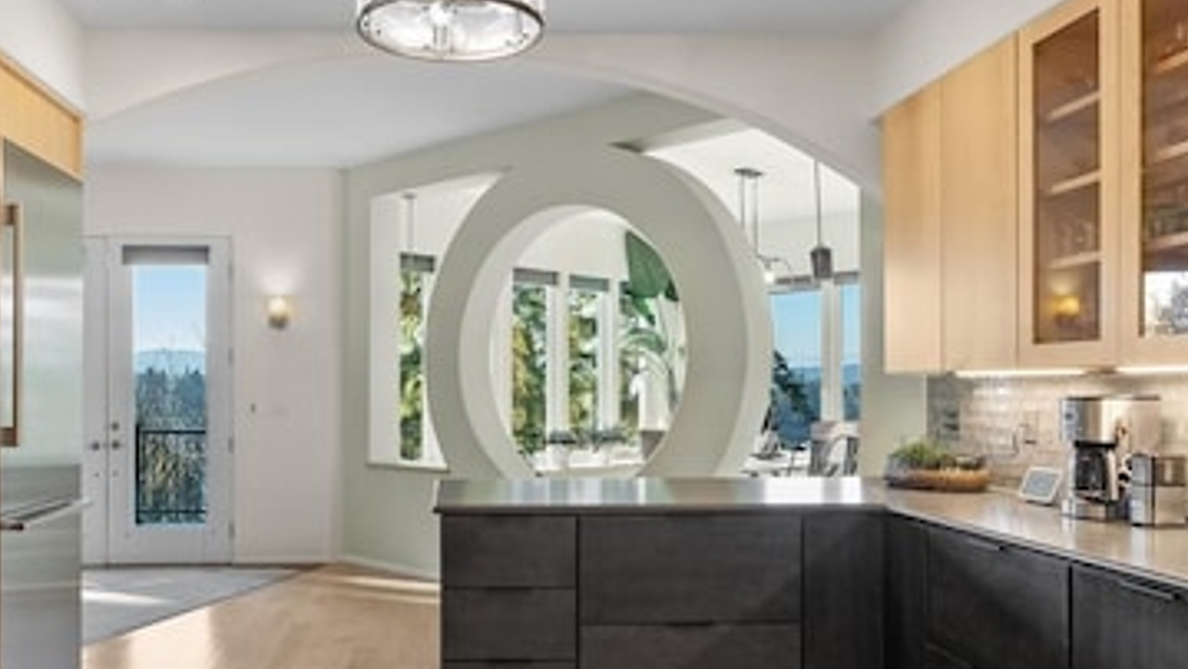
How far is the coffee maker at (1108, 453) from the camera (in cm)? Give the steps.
Opposite edges: (1110, 394), (1110, 519)
True size: about 36.2 cm
Size in pixels = 519 - 394 = 125 px
Focal length: about 1140 px
Distance from the camera = focal length * true size / size in pixels = 1140 * 36.2 / 125 = 330.1 cm
